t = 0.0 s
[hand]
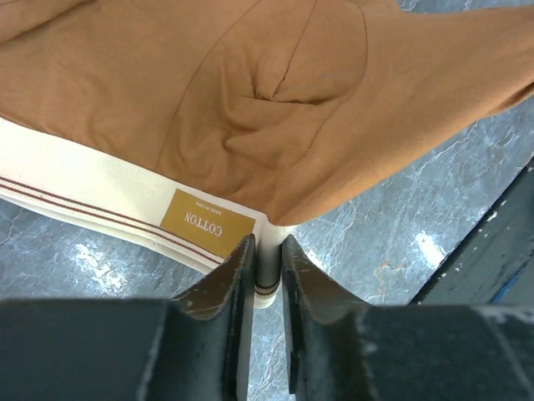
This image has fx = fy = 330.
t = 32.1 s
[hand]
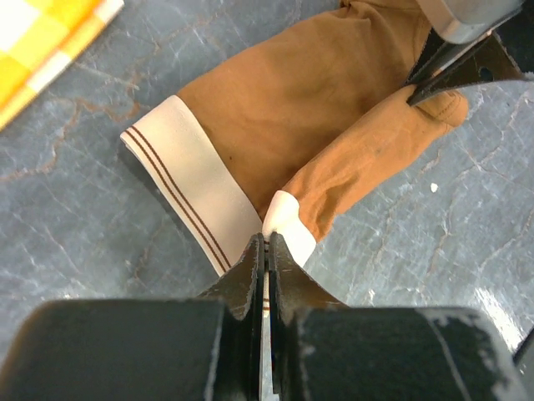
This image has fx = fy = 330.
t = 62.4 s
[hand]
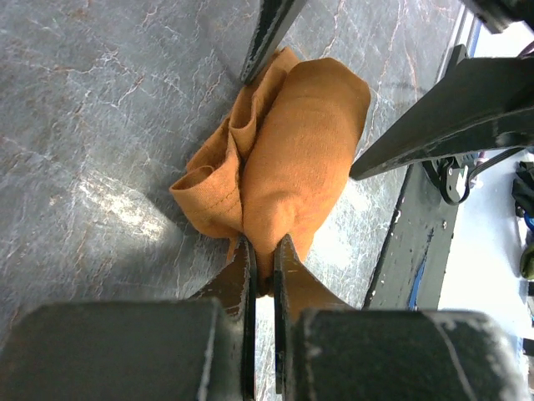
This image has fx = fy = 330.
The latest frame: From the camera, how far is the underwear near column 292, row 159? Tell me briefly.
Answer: Roughly 5.4 inches.
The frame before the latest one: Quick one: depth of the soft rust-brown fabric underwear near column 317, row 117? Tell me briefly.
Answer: About 8.1 inches from the camera.
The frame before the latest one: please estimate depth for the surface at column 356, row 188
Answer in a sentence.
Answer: The camera is 7.4 inches from the surface at column 356, row 188.
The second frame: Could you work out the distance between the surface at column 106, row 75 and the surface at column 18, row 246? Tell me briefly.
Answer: roughly 3.7 inches
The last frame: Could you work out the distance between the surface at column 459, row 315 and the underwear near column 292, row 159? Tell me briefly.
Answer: Around 4.2 inches, point to point.
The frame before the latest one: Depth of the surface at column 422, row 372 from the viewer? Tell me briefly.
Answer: Maybe 1.2 inches.
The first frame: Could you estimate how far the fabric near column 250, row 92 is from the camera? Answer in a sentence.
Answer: It's roughly 7.5 inches from the lens.
